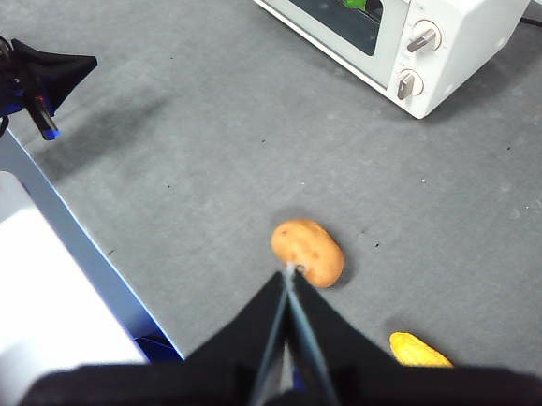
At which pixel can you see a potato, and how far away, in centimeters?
(x=309, y=252), 46 cm
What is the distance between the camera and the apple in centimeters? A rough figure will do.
I don't see an apple.
